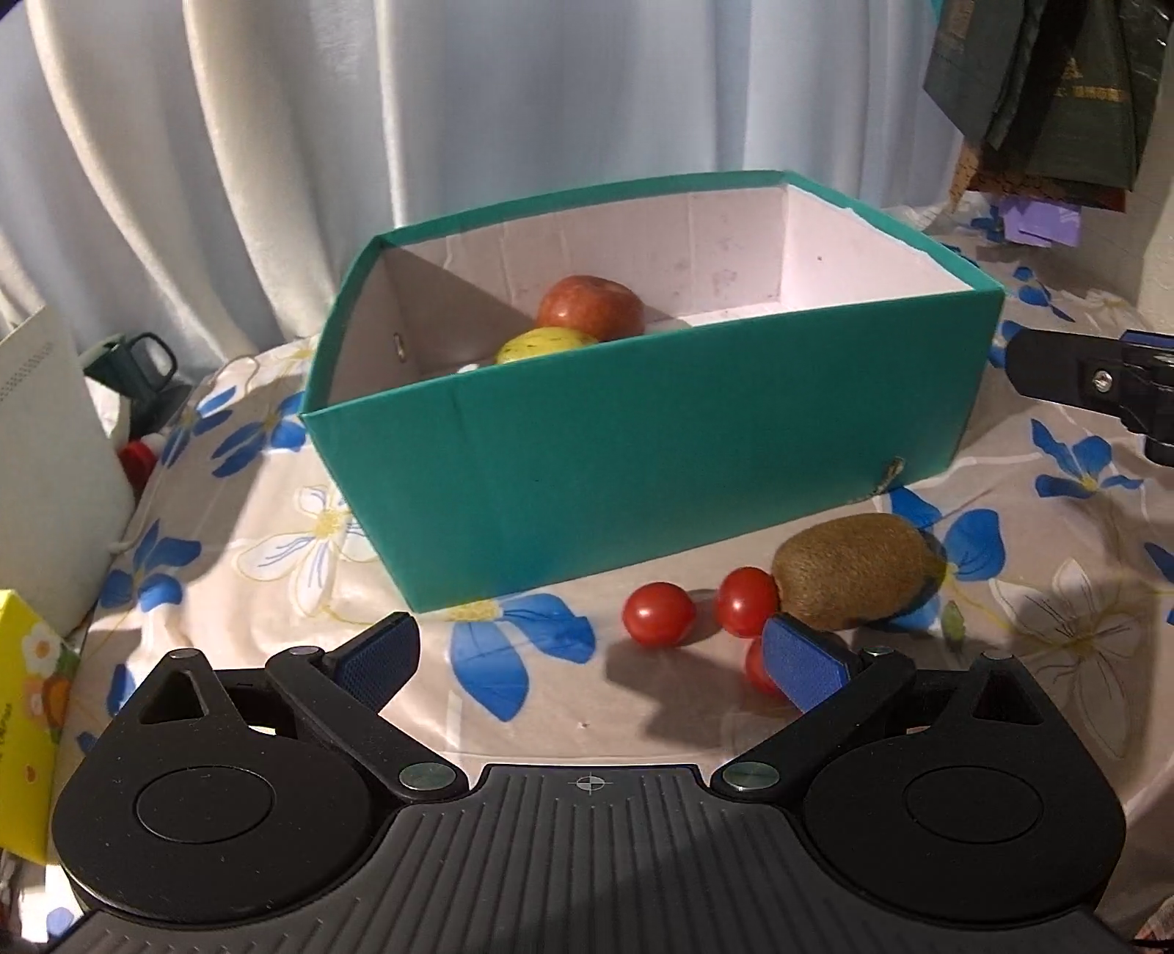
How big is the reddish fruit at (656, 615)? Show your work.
Real span ≈ 2.5 cm
Edge pixels: (640, 643), (676, 585)
Span in the image = √((676 − 640)² + (643 − 585)²) = 68 px
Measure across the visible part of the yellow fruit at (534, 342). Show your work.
Real span ≈ 4.4 cm
Edge pixels: (499, 350), (583, 332)
Span in the image = √((583 − 499)² + (350 − 332)²) = 86 px
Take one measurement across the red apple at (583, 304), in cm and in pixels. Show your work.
Real span ≈ 6.0 cm
Edge pixels: (545, 295), (643, 320)
Span in the image = √((643 − 545)² + (320 − 295)²) = 101 px
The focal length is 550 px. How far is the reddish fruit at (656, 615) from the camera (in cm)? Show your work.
Depth = focal length × real span ÷ span in the image = 550 × 2.5 ÷ 68 = 20.2 cm
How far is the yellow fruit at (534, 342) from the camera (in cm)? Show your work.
Depth = focal length × real span ÷ span in the image = 550 × 4.4 ÷ 86 = 28.1 cm
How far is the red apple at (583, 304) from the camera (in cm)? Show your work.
Depth = focal length × real span ÷ span in the image = 550 × 6.0 ÷ 101 = 32.7 cm
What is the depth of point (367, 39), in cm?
28.9
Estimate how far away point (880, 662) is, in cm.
8.7
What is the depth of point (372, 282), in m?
0.282
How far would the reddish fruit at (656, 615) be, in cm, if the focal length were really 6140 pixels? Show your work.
Depth = focal length × real span ÷ span in the image = 6140 × 2.5 ÷ 68 = 225.7 cm
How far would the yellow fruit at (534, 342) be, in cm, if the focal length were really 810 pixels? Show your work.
Depth = focal length × real span ÷ span in the image = 810 × 4.4 ÷ 86 = 41.4 cm
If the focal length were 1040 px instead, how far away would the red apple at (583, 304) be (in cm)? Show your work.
Depth = focal length × real span ÷ span in the image = 1040 × 6.0 ÷ 101 = 61.8 cm
